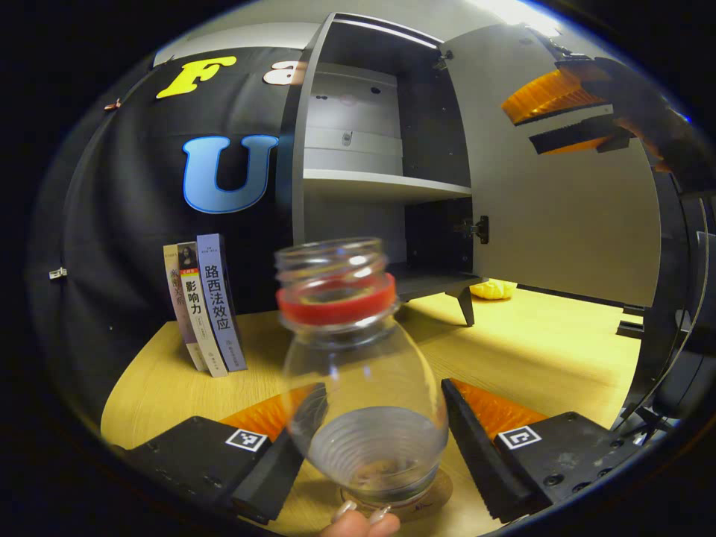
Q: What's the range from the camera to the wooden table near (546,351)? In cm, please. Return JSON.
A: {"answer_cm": 33.8}
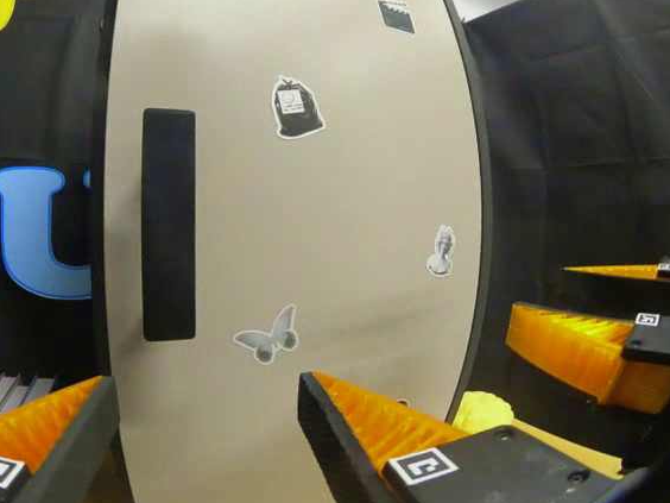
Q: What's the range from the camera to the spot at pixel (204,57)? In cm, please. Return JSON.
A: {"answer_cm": 24.9}
